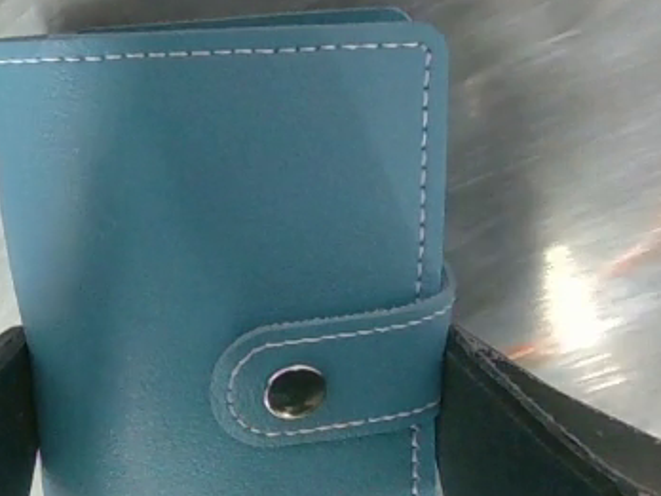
**Question:** Pixel (152, 287) and pixel (504, 86): how much farther off is the second one?
Options: 0.093 m | 0.196 m | 0.045 m | 0.021 m
**Answer:** 0.021 m

**Question:** What's the z-distance of pixel (69, 282) from the camera?
Options: 0.036 m | 0.120 m | 0.020 m | 0.066 m
**Answer:** 0.120 m

**Question:** Compute the norm of the vector from pixel (504, 86) to pixel (152, 287).
Options: 0.039 m | 0.067 m
**Answer:** 0.067 m

**Question:** camera to pixel (21, 249) distance pls
Options: 0.175 m | 0.121 m
**Answer:** 0.121 m

**Question:** distance from camera to pixel (464, 477)?
Options: 0.030 m | 0.062 m | 0.126 m
**Answer:** 0.126 m

**Question:** depth of pixel (342, 133)
Options: 0.084 m | 0.120 m
**Answer:** 0.120 m

**Question:** Tell me if pixel (120, 356) is beyond 0.05 m from the camera.
Options: Yes | No
**Answer:** Yes

